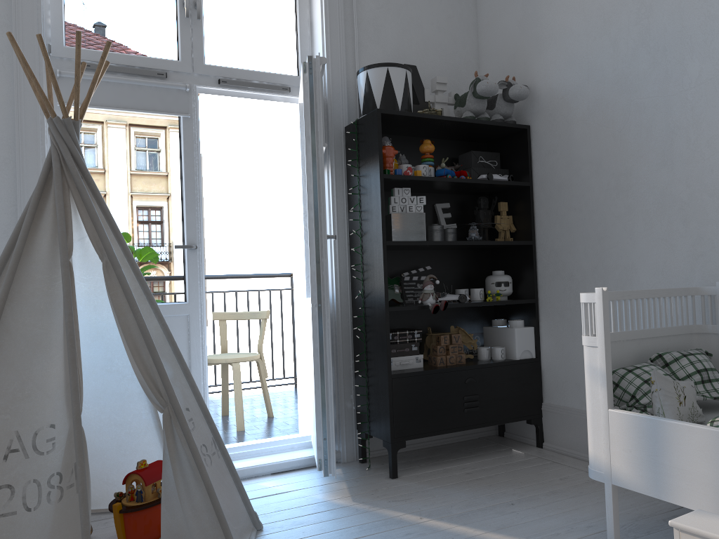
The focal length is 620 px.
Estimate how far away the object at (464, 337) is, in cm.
323.3
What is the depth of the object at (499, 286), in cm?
331.0
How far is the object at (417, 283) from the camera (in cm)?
320.6
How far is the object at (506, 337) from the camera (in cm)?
330.8
